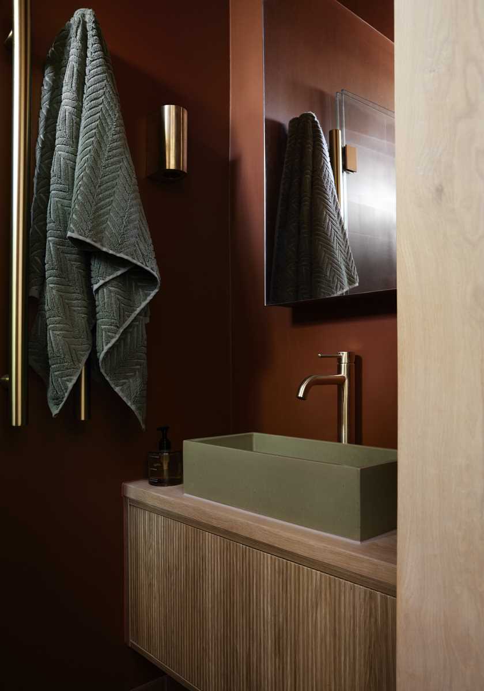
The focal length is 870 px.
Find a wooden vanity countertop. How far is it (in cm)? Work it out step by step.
Location: (276, 535)
Opposite edges: (123, 490), (394, 573)
Span in the image = √((394 − 123)² + (573 − 490)²) = 283 px
True span ≈ 58.5 cm
Distance = focal length × true span ÷ span in the image = 870 × 58.5 ÷ 283 = 179.8 cm
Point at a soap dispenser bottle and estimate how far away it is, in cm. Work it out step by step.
Location: (165, 463)
Opposite edges: (163, 426), (165, 486)
Span in the image = √((165 − 163)² + (486 − 426)²) = 60 px
True span ≈ 15.2 cm
Distance = focal length × true span ÷ span in the image = 870 × 15.2 ÷ 60 = 220.4 cm
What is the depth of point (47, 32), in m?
2.125
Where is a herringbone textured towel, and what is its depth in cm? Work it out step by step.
Location: (89, 227)
Opposite edges: (78, 10), (140, 421)
Span in the image = √((140 − 78)² + (421 − 10)²) = 416 px
True span ≈ 97.1 cm
Distance = focal length × true span ÷ span in the image = 870 × 97.1 ÷ 416 = 203.1 cm
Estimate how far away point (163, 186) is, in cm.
234.4
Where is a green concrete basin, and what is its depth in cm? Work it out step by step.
Location: (297, 480)
Opposite edges: (183, 459), (394, 498)
Span in the image = √((394 − 183)² + (498 − 459)²) = 215 px
True span ≈ 46.1 cm
Distance = focal length × true span ÷ span in the image = 870 × 46.1 ÷ 215 = 186.5 cm
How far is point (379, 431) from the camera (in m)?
2.096
